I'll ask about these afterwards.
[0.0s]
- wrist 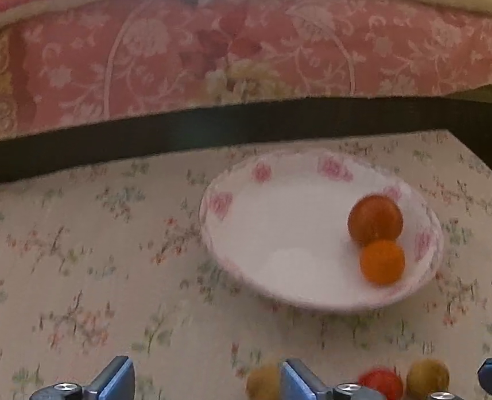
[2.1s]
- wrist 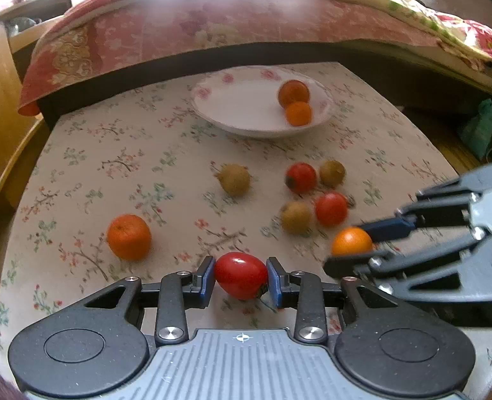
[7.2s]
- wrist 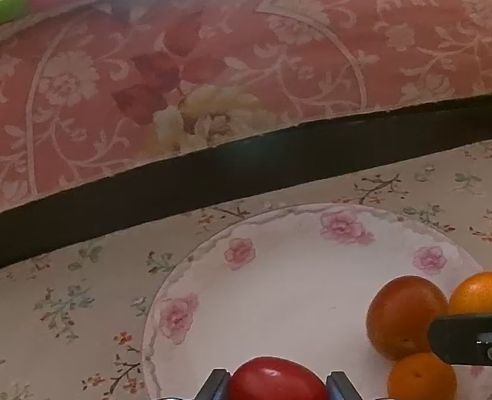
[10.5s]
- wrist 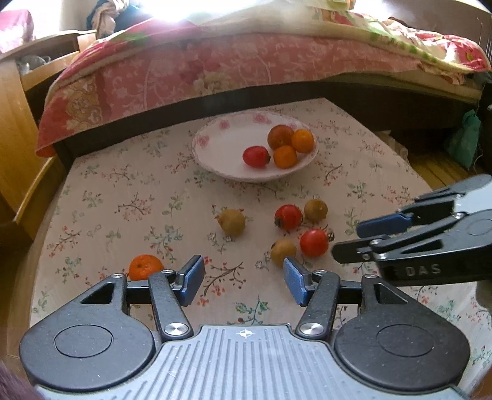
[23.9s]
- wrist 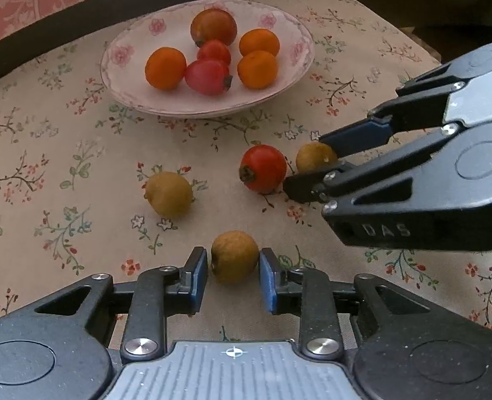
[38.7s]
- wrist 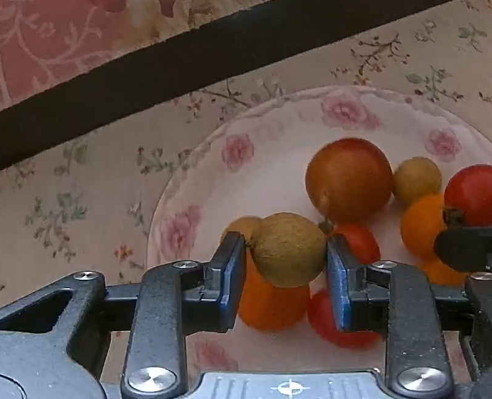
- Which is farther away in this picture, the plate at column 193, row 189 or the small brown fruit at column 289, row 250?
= plate
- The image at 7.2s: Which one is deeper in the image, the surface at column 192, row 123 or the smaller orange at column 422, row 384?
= surface at column 192, row 123
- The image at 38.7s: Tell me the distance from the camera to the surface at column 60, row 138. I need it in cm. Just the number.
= 30.4
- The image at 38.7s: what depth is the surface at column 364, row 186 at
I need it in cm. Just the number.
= 20.9
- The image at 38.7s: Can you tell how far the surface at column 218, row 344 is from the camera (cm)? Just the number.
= 19.9
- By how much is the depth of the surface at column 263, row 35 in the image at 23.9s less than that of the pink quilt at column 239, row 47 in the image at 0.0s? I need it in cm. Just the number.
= 16.7
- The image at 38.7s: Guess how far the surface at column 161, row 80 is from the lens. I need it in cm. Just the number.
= 29.6
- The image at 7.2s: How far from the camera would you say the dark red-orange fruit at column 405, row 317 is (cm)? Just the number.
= 19.2
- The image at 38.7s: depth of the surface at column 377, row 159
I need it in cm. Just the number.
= 21.2
